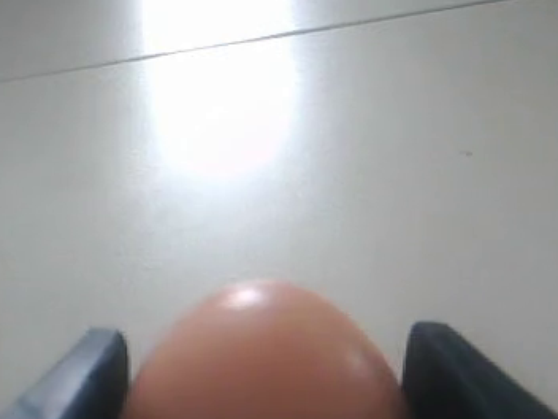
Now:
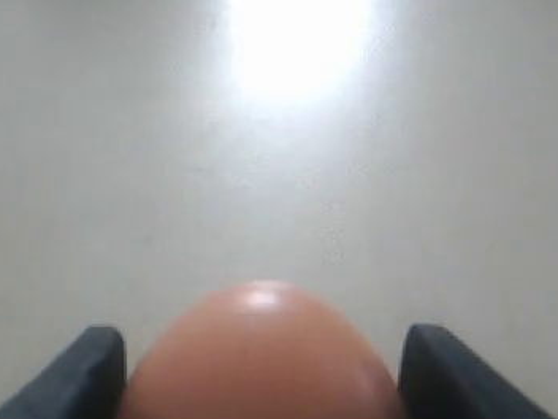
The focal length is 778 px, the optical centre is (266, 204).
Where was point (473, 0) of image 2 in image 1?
[374, 54]
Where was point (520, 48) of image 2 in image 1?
[424, 92]
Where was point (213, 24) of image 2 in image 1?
[134, 109]
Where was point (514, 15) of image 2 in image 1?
[414, 62]
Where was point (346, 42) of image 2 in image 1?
[263, 108]
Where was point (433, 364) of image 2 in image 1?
on the gripper
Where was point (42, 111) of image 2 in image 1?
out of view
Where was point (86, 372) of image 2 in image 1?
on the gripper
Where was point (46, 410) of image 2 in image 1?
on the gripper
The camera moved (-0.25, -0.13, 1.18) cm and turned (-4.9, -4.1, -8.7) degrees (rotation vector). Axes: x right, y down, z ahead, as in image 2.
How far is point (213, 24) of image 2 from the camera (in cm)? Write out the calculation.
In image 1: (134, 109)
Lens distortion: small
With the camera's turn undone = (134, 109) rotated by (4.9, 4.1, 8.7) degrees = (210, 27)
Parallax in x = 210 - 213 = -3 px, too small to triangulate
Estimated depth ~ 40.7 cm
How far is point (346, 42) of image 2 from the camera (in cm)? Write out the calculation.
In image 1: (263, 108)
Lens distortion: small
With the camera's turn undone = (263, 108) rotated by (4.9, 4.1, 8.7) degrees = (339, 44)
Parallax in x = 339 - 346 = -7 px, too small to triangulate
Estimated depth ~ 39.0 cm
